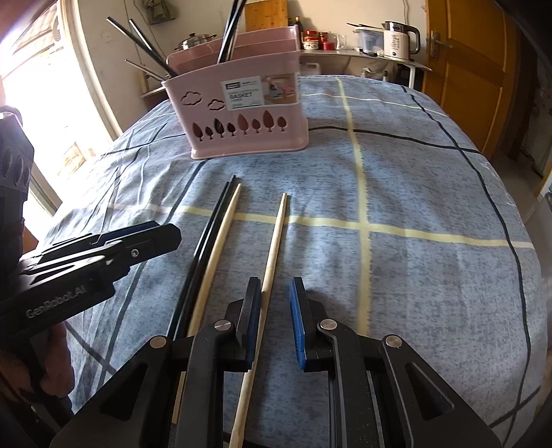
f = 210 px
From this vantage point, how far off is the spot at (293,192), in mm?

Somewhere near 178 mm.

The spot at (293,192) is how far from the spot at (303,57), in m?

About 1.453 m apart.

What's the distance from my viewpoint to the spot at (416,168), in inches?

It's about 6.9 in away.

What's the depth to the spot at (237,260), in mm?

It's about 146 mm away.

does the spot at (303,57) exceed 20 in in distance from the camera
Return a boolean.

True

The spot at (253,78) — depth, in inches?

Close to 6.3 in.

